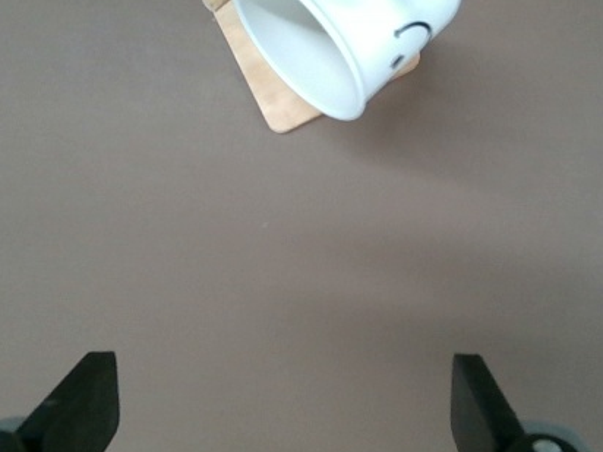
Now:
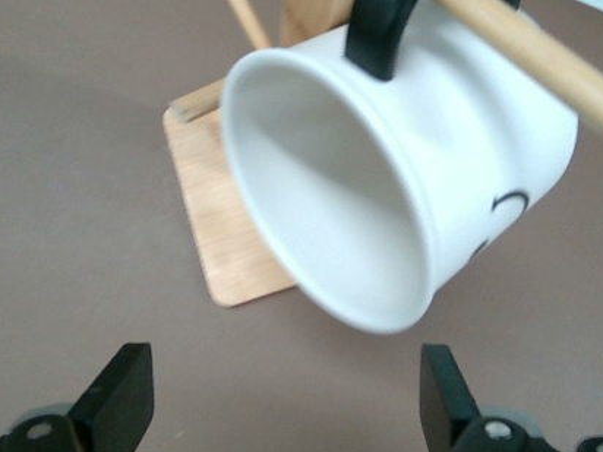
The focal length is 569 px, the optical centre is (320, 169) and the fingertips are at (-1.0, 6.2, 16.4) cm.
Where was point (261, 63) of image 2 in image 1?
out of view
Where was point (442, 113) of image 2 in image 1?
out of view
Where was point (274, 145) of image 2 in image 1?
[274, 16]
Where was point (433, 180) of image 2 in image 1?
[350, 30]
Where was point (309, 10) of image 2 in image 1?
out of view
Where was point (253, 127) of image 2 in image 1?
[257, 7]
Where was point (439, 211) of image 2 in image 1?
[357, 48]
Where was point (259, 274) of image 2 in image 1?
[301, 105]
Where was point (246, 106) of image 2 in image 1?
out of view
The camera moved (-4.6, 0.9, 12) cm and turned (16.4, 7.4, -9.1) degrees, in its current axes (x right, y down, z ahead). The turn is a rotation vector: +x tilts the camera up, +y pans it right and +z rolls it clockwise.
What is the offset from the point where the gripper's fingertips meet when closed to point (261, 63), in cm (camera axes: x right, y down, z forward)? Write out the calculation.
Match in image 1: out of view, so can't triangulate
Depth by eye ≈ 16.7 cm
Right of the camera = (x − centre x) × depth / focal length = (261 − 320) × 16.7 / 569 = -1.7 cm
Down from the camera = (y − centre y) × depth / focal length = (63 − 169) × 16.7 / 569 = -3.1 cm
From the fingertips = (right, down, depth) − fingertips = (-1.7, -3.1, 16.7) − (-1.0, 6.2, 16.4) = (-0.7, -9.3, 0.3) cm
Between the fingers? no
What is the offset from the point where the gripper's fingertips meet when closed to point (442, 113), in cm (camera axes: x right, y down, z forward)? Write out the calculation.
Match in image 1: out of view, so can't triangulate
Depth by eye ≈ 15.3 cm
Right of the camera = (x − centre x) × depth / focal length = (442 − 320) × 15.3 / 569 = 3.3 cm
Down from the camera = (y − centre y) × depth / focal length = (113 − 169) × 15.3 / 569 = -1.5 cm
From the fingertips = (right, down, depth) − fingertips = (3.3, -1.5, 15.3) − (-1.0, 6.2, 16.4) = (4.3, -7.7, -1.1) cm
Between the fingers? no
